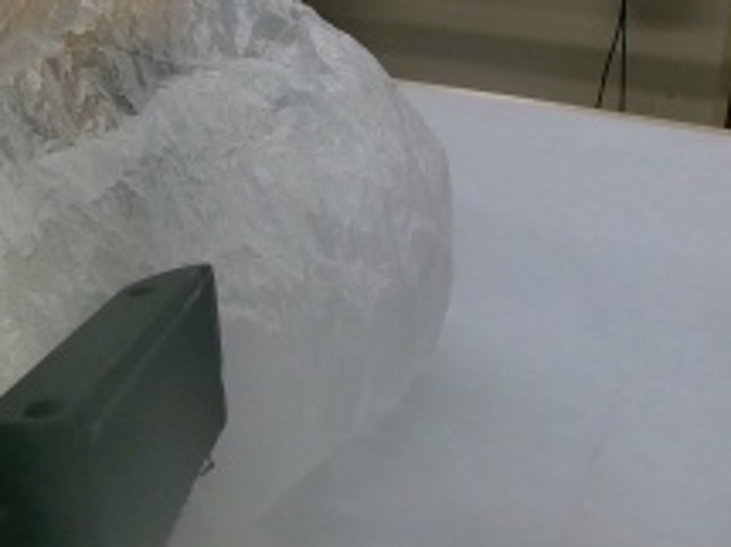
Q: Not the pixel distance, the real one: how far is point [647, 304] from point [52, 501]? A rough figure will do.
A: ~28 centimeters
Q: What distance separates point [52, 501] from the camera? A rough figure will do.
A: ~7 centimeters
Q: In this image, is point [647, 304] over 50 centimeters away from the camera?
A: No
Q: Is it point [634, 249] or point [151, 528] that's closer to the camera?
A: Point [151, 528]
